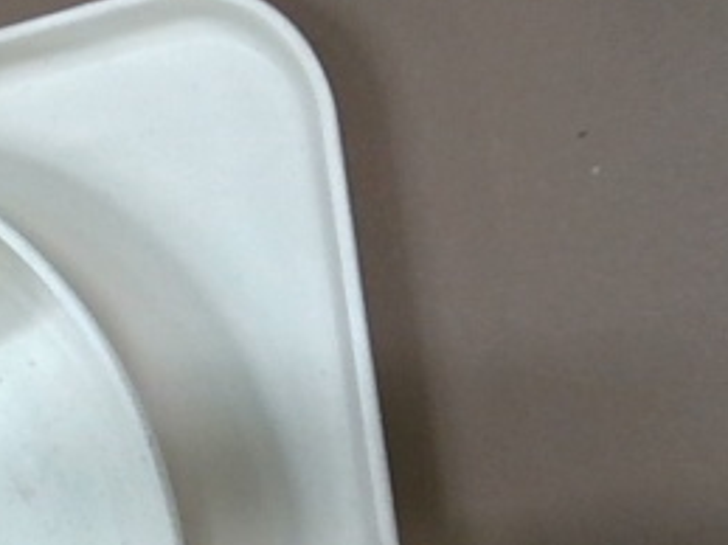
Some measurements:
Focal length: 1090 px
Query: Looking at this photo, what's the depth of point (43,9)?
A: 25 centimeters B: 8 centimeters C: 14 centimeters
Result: A: 25 centimeters
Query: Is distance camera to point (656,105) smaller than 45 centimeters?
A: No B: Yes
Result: B: Yes
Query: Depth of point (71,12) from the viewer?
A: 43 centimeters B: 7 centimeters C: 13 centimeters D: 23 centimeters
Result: D: 23 centimeters
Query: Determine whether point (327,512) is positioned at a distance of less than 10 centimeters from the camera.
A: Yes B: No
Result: B: No
